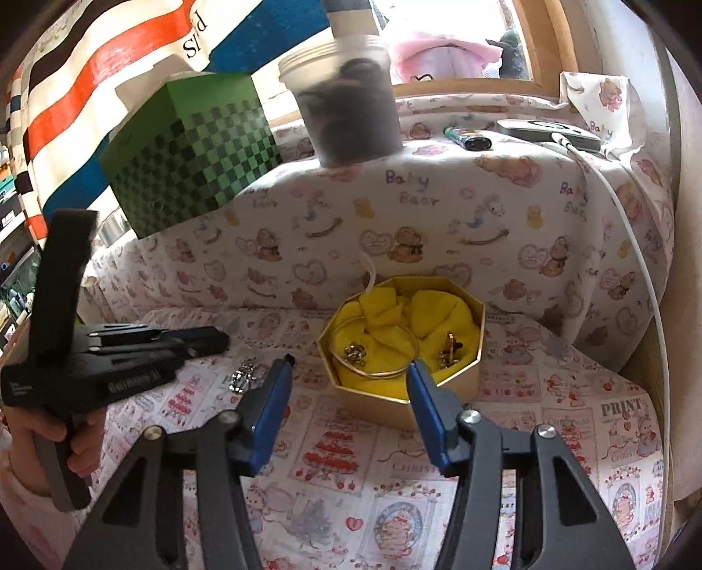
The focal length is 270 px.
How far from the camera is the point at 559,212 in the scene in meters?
0.148

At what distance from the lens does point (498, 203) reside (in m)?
0.160

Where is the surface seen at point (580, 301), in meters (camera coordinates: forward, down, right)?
(0.163, 0.005, 0.194)

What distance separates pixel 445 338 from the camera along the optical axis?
0.187 meters

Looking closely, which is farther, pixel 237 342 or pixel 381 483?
pixel 237 342

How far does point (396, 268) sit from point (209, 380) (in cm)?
22.0

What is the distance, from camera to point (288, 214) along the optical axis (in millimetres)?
222

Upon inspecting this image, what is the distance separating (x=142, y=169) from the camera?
19.0cm

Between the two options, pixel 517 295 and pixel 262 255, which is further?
pixel 262 255

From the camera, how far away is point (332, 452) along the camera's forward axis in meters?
0.164

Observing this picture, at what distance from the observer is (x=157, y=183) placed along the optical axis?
200mm

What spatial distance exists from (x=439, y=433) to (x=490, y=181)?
0.532ft

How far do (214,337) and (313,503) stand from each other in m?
0.139

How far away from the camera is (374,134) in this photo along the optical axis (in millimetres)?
182

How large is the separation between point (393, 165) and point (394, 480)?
211 mm

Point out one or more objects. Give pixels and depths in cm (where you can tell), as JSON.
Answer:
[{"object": "white cable", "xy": [620, 201]}, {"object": "plastic tub", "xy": [351, 114], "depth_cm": 17.0}, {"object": "gold earring", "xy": [452, 351], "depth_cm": 16.9}, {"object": "lighter", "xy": [467, 138], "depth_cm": 15.9}, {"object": "green checkered box", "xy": [189, 149], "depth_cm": 17.1}, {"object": "gold octagonal box", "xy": [386, 401], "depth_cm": 14.4}]

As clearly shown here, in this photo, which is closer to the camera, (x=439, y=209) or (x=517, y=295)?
(x=439, y=209)

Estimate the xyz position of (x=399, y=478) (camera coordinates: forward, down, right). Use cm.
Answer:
(13.8, 11.4, 3.1)
